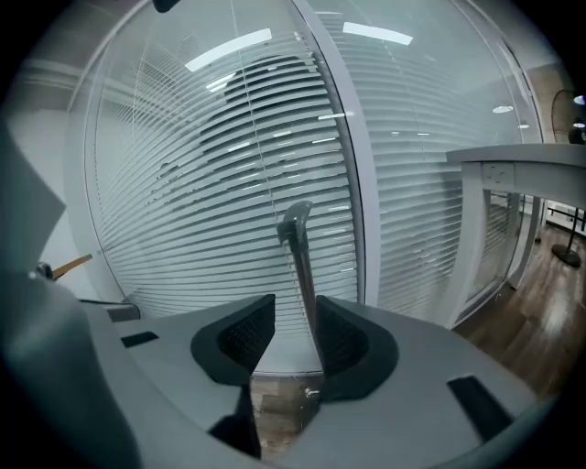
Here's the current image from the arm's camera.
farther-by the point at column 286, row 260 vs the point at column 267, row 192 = 2 in
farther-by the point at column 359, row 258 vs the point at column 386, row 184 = 3 in
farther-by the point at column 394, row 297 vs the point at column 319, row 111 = 4 in
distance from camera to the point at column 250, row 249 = 12 in
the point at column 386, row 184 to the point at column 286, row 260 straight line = 10 in
